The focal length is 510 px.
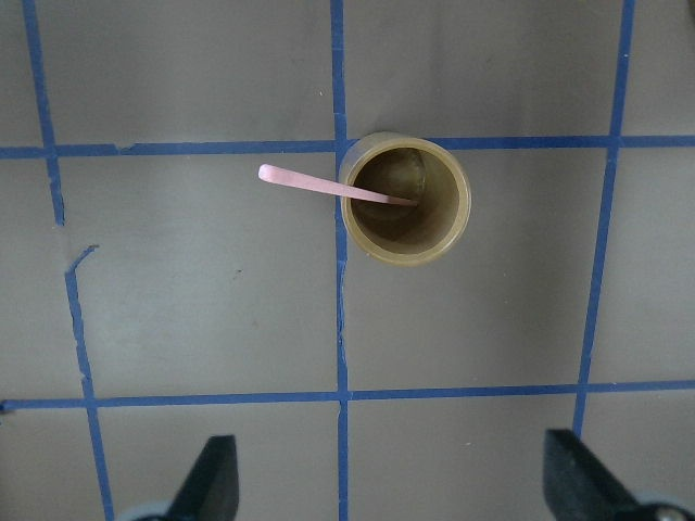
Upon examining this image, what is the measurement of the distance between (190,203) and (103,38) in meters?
0.144

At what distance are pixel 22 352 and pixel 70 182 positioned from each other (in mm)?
172

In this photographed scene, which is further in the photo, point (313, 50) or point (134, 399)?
point (134, 399)

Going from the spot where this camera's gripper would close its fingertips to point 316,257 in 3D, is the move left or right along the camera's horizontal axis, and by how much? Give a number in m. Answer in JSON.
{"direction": "left", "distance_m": 0.042}

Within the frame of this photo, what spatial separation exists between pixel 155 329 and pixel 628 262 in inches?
17.29

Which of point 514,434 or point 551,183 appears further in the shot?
point 514,434

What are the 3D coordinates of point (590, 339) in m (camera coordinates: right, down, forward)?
(0.230, 0.075, 0.483)

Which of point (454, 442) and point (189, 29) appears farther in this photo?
point (454, 442)

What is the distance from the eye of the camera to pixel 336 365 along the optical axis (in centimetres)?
48.3

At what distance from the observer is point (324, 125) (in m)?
0.422

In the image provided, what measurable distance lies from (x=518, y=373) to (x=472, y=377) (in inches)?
1.75

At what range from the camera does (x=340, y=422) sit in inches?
19.67

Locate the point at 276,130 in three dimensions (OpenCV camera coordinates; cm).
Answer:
(-6.1, -10.9, 42.2)

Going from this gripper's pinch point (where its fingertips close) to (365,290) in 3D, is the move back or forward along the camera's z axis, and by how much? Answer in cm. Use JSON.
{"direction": "forward", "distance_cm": 30.3}

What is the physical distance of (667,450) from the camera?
52.1cm

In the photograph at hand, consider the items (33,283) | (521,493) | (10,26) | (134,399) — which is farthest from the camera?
(521,493)

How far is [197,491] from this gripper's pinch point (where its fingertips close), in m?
0.066

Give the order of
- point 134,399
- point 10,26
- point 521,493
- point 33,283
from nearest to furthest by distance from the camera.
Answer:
1. point 10,26
2. point 33,283
3. point 134,399
4. point 521,493

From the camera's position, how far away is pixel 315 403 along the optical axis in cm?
49.3

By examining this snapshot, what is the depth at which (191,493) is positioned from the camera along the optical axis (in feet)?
0.370

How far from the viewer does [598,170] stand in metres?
0.438

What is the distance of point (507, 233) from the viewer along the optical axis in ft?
1.483

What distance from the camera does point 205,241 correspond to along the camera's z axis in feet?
1.464

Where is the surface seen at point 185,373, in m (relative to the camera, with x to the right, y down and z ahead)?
(-0.156, 0.108, 0.481)

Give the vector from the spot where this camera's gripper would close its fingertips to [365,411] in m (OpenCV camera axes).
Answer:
(0.004, 0.091, 0.337)

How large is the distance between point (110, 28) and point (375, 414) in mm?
410

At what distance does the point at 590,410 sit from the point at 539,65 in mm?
334
